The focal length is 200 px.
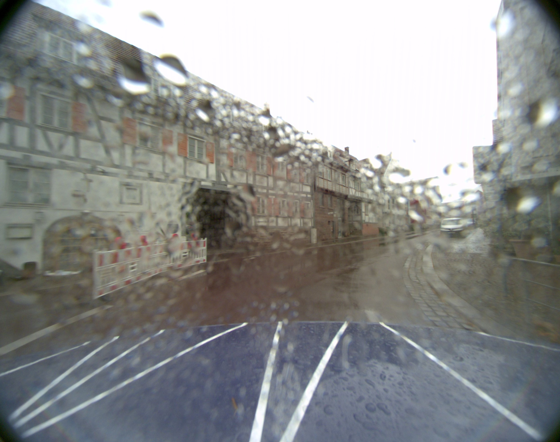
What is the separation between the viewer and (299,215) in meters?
15.3

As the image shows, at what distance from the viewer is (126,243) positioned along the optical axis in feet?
26.7

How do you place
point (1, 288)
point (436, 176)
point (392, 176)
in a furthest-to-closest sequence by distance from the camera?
point (436, 176), point (392, 176), point (1, 288)

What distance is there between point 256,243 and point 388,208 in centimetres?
2935

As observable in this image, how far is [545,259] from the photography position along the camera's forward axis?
20.4ft

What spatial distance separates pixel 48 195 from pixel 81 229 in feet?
4.83

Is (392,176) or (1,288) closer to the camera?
(1,288)

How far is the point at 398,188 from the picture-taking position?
37.0 metres

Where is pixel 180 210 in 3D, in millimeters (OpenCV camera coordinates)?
(-4907, -639, 9553)

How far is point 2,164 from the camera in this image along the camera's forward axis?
6.20 m

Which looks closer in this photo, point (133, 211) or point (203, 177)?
point (133, 211)

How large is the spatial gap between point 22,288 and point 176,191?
18.5 ft

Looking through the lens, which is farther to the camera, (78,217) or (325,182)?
(325,182)

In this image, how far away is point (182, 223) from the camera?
9.62m

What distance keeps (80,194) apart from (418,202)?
60392mm

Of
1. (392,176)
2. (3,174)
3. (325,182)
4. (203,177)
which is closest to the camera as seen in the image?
(3,174)

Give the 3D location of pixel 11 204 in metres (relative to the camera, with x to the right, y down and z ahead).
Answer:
(-8.77, -0.60, 6.40)

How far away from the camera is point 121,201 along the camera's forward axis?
8.14m

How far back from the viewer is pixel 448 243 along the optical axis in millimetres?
12150

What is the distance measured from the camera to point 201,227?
17862mm

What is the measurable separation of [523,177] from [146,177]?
46.1 feet

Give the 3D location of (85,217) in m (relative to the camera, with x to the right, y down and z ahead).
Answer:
(-7.24, -0.23, 7.27)

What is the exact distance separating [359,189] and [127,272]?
23438 mm
